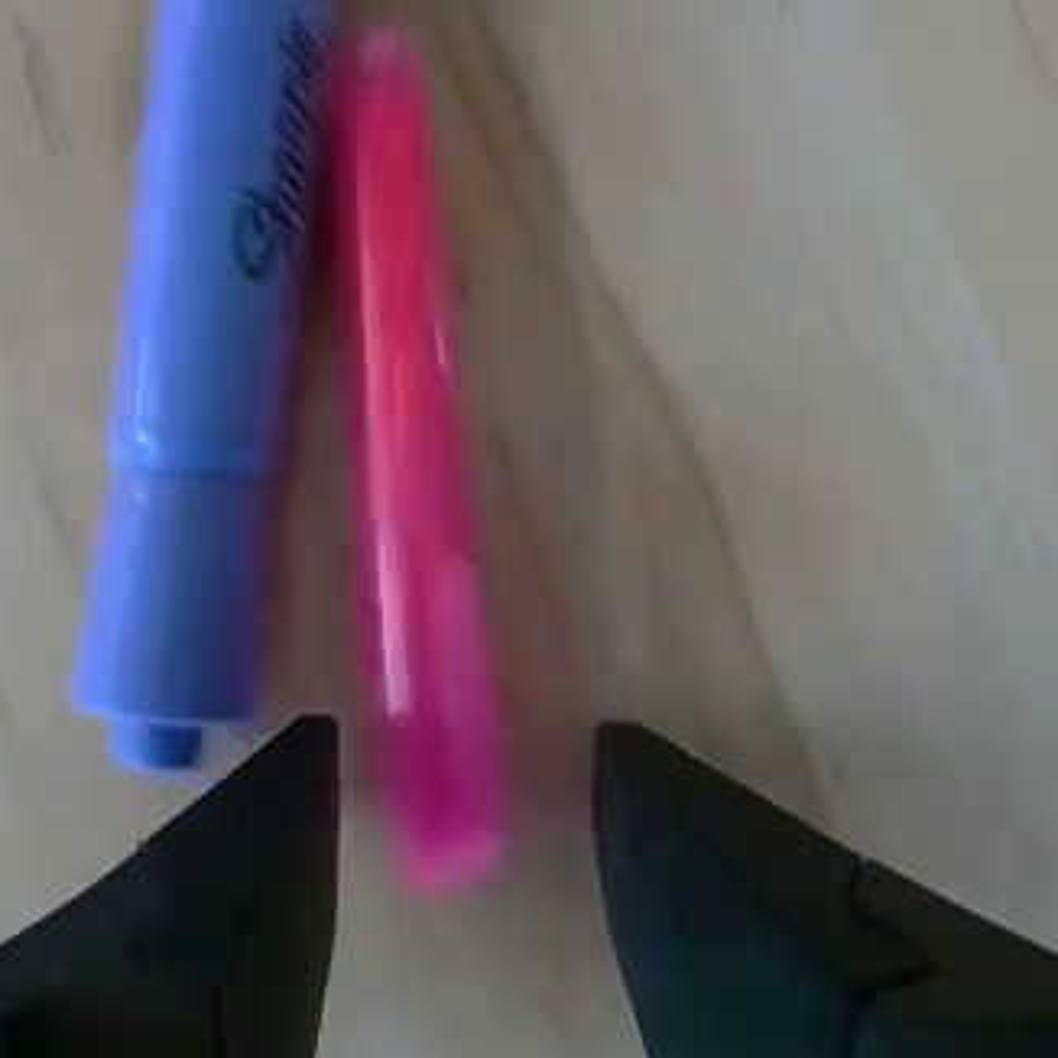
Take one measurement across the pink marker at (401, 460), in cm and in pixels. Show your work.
Real size ≈ 1.1 cm
Edge pixels: (359, 465), (465, 455)
Apparent size = √((465 − 359)² + (465 − 455)²) = 106 px
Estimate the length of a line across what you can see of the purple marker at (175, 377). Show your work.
Real size ≈ 1.6 cm
Edge pixels: (117, 370), (281, 390)
Apparent size = √((281 − 117)² + (390 − 370)²) = 165 px
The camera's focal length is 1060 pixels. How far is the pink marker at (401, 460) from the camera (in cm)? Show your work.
Depth = focal length × real size / apparent size = 1060 × 1.1 / 106 = 11.0 cm
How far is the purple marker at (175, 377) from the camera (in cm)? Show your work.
Depth = focal length × real size / apparent size = 1060 × 1.6 / 165 = 10.3 cm
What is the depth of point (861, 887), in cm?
7.0
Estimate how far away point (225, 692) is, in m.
0.100
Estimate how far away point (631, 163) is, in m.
0.112
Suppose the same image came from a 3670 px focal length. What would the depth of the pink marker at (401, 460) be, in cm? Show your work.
Depth = focal length × real size / apparent size = 3670 × 1.1 / 106 = 38.1 cm
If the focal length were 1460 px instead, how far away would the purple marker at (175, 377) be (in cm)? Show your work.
Depth = focal length × real size / apparent size = 1460 × 1.6 / 165 = 14.2 cm
